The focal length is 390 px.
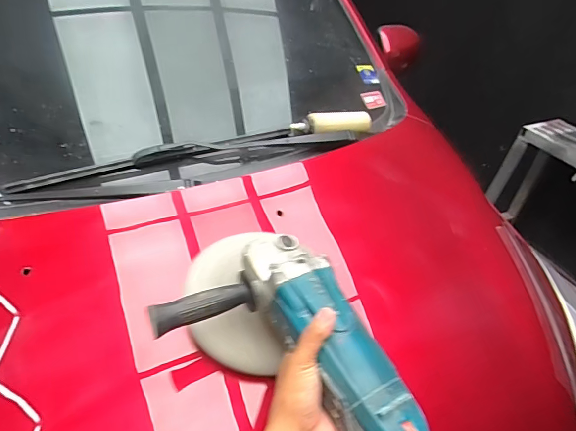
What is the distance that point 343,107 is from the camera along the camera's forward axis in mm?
991

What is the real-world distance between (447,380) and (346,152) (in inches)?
20.37

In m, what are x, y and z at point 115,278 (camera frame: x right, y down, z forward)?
(-0.844, 0.306, 1.890)

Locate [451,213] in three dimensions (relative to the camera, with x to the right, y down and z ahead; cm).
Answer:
(32.7, -0.4, 77.5)

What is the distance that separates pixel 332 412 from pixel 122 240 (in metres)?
1.886

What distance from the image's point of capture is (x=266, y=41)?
2140 millimetres

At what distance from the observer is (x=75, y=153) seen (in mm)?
742

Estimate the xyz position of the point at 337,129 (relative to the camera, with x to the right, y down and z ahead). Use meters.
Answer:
(0.115, -0.199, 0.890)

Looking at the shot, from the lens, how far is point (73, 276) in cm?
173.0

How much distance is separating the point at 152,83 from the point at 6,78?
4.271 feet

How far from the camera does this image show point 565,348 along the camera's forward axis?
26.53 inches

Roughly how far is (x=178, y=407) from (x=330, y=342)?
1229mm

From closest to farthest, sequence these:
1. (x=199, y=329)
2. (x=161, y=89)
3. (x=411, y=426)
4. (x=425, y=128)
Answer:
(x=411, y=426) → (x=199, y=329) → (x=425, y=128) → (x=161, y=89)

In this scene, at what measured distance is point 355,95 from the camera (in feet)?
3.294

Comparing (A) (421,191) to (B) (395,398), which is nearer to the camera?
(B) (395,398)

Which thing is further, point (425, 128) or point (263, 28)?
point (263, 28)

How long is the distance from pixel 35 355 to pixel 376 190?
5.064 ft

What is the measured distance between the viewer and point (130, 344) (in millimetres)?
1879

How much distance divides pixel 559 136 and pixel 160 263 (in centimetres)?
201.2

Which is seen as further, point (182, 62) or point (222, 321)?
point (182, 62)

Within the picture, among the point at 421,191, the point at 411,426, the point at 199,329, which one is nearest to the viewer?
the point at 411,426

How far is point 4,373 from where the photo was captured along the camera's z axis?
152.9 cm

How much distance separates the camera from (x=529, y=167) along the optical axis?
78.79 inches
